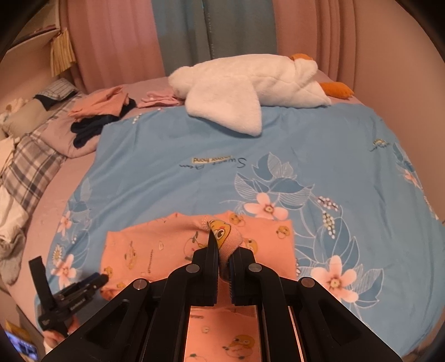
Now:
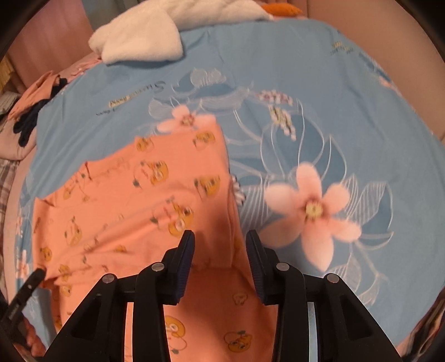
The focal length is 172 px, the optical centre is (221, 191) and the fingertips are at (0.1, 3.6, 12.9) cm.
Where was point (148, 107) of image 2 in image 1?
[234, 182]
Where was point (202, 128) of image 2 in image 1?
[281, 221]
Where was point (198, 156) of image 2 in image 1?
[279, 243]
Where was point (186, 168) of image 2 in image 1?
[270, 249]
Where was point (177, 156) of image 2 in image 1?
[264, 239]
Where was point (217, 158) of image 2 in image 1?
[290, 247]
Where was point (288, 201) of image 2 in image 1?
[322, 277]
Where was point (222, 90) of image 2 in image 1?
[293, 188]
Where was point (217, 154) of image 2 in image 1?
[290, 245]
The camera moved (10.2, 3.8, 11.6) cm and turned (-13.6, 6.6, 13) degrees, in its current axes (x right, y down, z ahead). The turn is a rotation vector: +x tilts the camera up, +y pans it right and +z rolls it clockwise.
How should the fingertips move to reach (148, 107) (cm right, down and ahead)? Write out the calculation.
Match in image 1: (234, 182)
Lens distortion: too large to triangulate
Depth by eye ≈ 26.7 cm
Right of the camera ≈ -13.4 cm
Down from the camera ≈ -15.2 cm
Offset = (right, down, depth) − fingertips = (-13.4, -15.2, 26.7) − (0.1, 3.6, 12.9) = (-13.5, -18.8, 13.8) cm
Between the fingers? no
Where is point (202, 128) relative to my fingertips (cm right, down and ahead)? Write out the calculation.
Match in image 1: (281, 221)
Lens distortion: too large to triangulate
Depth by eye ≈ 20.3 cm
Right of the camera ≈ -2.4 cm
Down from the camera ≈ -7.8 cm
Offset = (right, down, depth) − fingertips = (-2.4, -7.8, 20.3) − (0.1, 3.6, 12.9) = (-2.5, -11.4, 7.4) cm
Between the fingers? no
